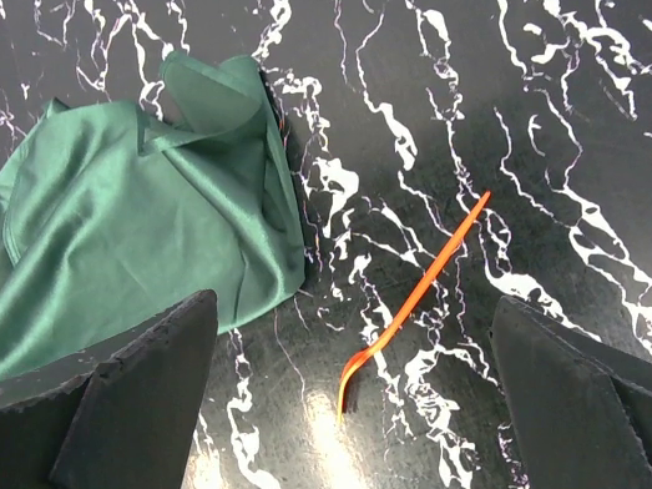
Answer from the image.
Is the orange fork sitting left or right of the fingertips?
Right
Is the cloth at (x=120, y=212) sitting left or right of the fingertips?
Left
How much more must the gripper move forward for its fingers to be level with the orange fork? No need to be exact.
~12 cm
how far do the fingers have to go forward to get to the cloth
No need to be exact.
~19 cm
